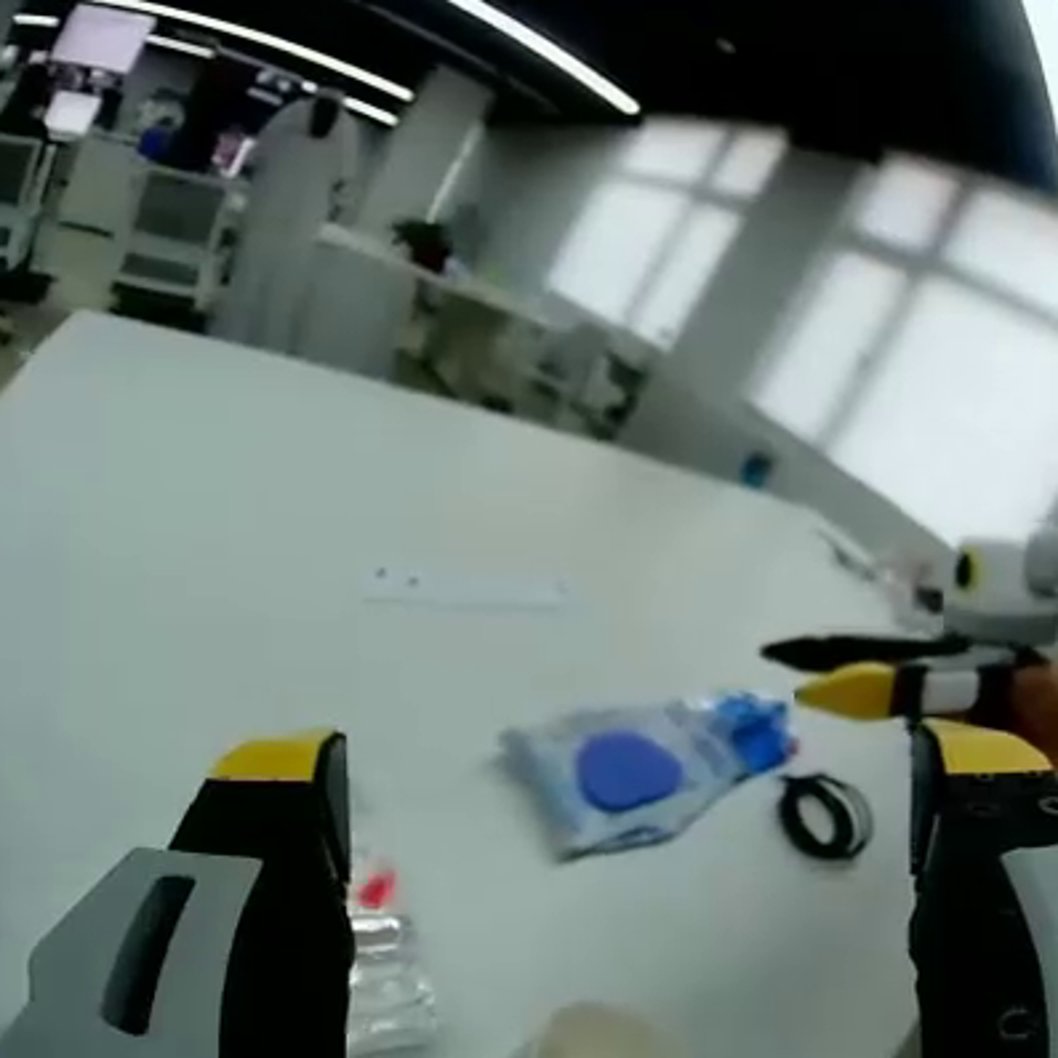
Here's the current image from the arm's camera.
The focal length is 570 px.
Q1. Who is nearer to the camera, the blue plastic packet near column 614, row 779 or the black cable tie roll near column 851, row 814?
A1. blue plastic packet

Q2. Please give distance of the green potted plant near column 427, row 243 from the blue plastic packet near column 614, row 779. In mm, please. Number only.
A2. 3478

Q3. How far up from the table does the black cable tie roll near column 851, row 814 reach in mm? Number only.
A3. 16

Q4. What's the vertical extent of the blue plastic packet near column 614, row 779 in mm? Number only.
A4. 35

